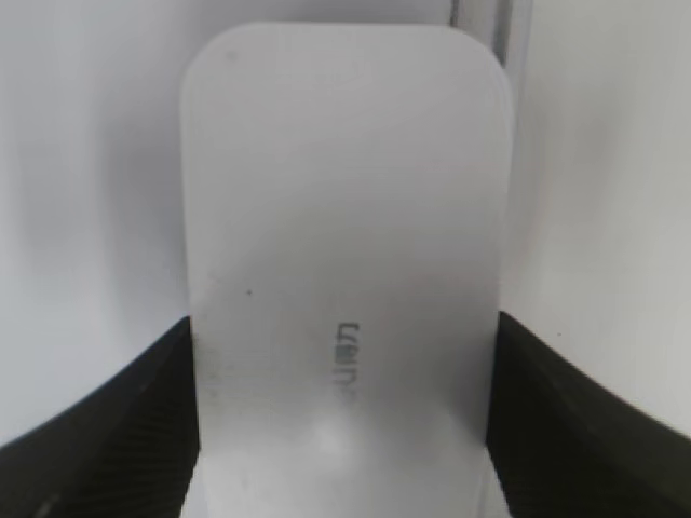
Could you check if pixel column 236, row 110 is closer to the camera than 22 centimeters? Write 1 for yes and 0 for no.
1
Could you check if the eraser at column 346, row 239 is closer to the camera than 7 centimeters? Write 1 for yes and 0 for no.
0
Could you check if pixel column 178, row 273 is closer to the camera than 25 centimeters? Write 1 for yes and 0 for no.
1
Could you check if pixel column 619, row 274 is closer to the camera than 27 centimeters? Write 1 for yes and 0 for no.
1
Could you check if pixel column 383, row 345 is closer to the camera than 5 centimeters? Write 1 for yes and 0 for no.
0
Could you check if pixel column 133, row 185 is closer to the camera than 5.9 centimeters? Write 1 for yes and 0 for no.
0
